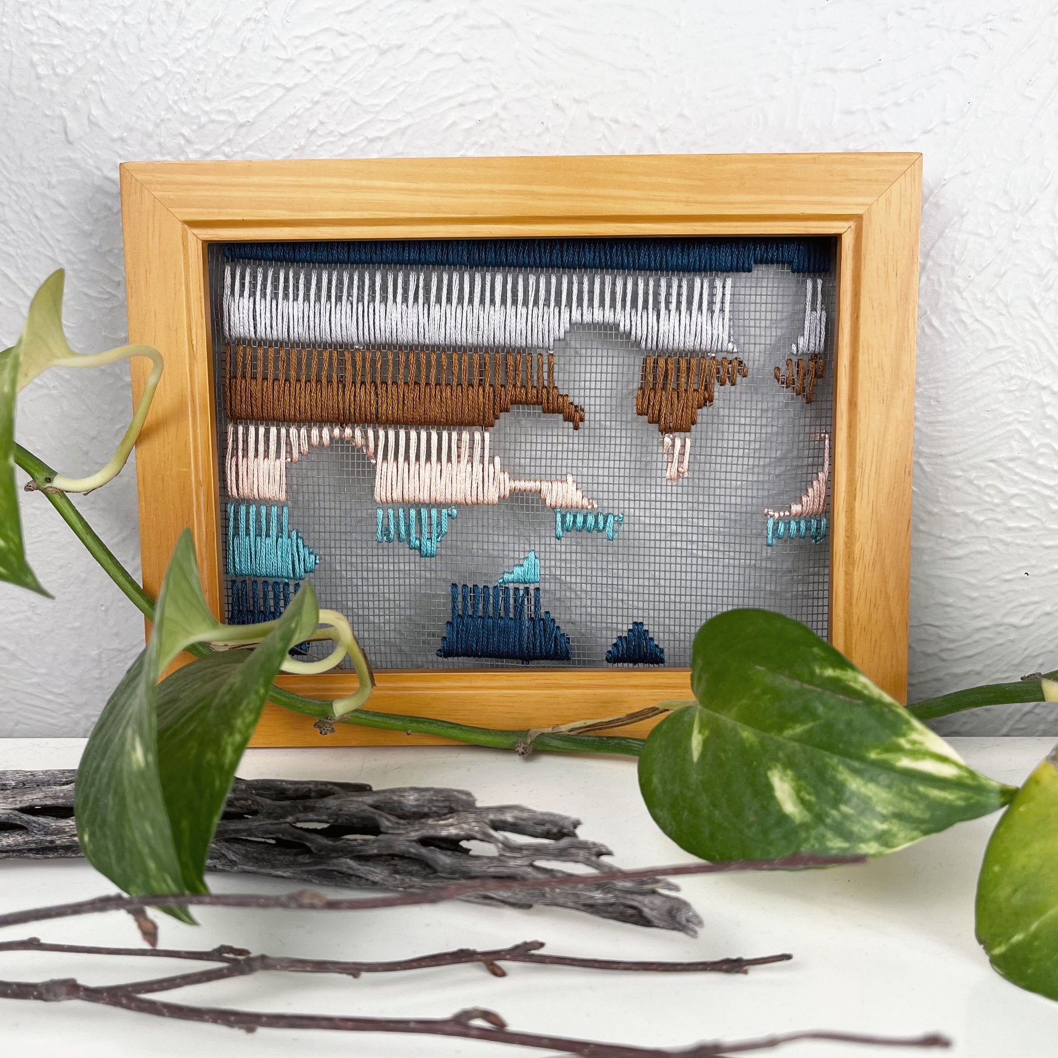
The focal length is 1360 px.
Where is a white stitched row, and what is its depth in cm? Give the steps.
Location: (469, 306)
Opposite edges: (223, 306), (727, 310)
Apparent size = √((727 − 223)² + (310 − 306)²) = 504 px
Physical size ≈ 15.1 cm
Depth = focal length × physical size / apparent size = 1360 × 15.1 / 504 = 40.7 cm
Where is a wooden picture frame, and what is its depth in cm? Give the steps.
Location: (540, 211)
Opposite edges: (134, 337), (908, 389)
Apparent size = √((908 − 134)² + (389 − 337)²) = 776 px
Physical size ≈ 22.5 cm
Depth = focal length × physical size / apparent size = 1360 × 22.5 / 776 = 39.4 cm
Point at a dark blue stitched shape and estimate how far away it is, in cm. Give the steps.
Location: (554, 254)
Opposite edges: (224, 254), (829, 254)
Apparent size = 829 − 224 = 605 px
Physical size ≈ 18.0 cm
Depth = focal length × physical size / apparent size = 1360 × 18.0 / 605 = 40.5 cm
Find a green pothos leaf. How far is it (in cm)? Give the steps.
Location: (174, 746)
Opposite edges: (119, 885), (307, 584)
Apparent size = √((307 − 119)² + (885 − 584)²) = 355 px
Physical size ≈ 7.6 cm
Depth = focal length × physical size / apparent size = 1360 × 7.6 / 355 = 29.1 cm
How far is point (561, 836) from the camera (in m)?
0.341
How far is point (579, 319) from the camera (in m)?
0.409
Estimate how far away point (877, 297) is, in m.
0.393
